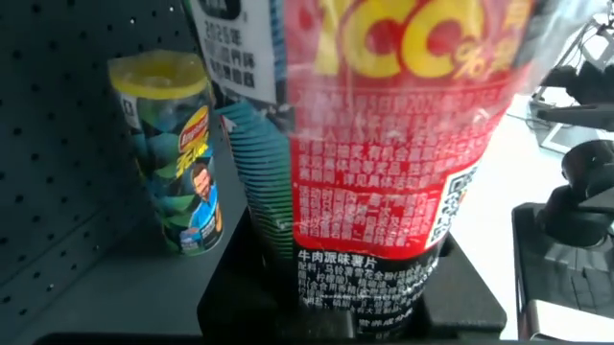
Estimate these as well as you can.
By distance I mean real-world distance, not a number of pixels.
How far is it from the point at (572, 322) over to the point at (64, 327)? Answer: 0.413 m
depth from camera for the point at (187, 208) Answer: 0.278 m
Estimate the real-world distance between the point at (190, 237) and the point at (187, 208). Answer: 0.038 m
Is distance camera to the point at (572, 322) smaller than 0.1 m? Answer: nope
Estimate depth: the point at (571, 305). Answer: 0.260 m
